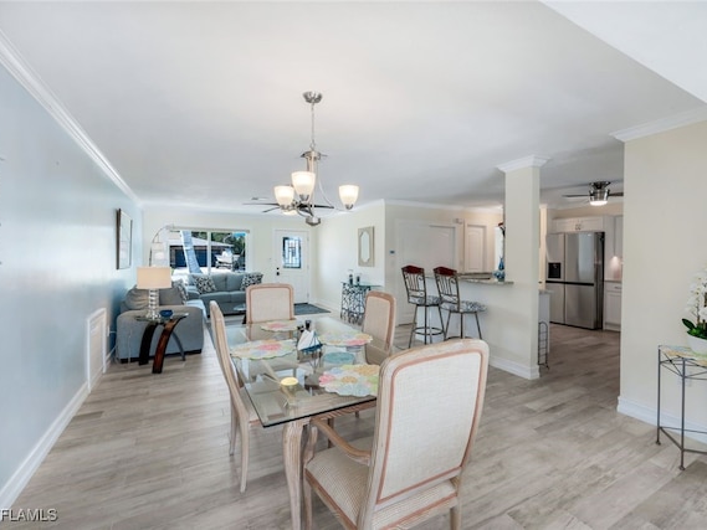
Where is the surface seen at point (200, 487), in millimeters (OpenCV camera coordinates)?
(-844, 1233, 1951)

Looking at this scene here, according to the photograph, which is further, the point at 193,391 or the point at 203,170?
the point at 203,170

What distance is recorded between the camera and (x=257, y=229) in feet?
27.3

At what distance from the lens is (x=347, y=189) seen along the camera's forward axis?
8.61 ft

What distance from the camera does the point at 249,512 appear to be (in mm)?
1753

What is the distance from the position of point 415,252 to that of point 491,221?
208 cm

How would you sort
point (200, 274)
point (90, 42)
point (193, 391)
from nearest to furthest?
point (90, 42) < point (193, 391) < point (200, 274)

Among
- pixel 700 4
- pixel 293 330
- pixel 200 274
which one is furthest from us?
pixel 200 274

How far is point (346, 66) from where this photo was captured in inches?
73.9

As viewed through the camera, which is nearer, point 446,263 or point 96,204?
point 96,204

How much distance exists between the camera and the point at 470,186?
494cm

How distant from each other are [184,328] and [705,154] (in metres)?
5.24

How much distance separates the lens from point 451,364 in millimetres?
1108

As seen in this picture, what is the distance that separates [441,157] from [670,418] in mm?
2902

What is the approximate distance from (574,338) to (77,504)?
19.2ft

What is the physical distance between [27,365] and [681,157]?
177 inches

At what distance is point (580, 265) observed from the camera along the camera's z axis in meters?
5.78

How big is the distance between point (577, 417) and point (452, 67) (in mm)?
2739

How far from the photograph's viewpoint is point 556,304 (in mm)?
6206

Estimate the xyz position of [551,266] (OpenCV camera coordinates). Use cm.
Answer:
(372, 2, 629)

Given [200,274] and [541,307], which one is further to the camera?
[200,274]

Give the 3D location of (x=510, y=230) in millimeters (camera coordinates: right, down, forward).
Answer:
(1763, -392, 3785)

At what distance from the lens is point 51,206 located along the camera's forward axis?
2.40m
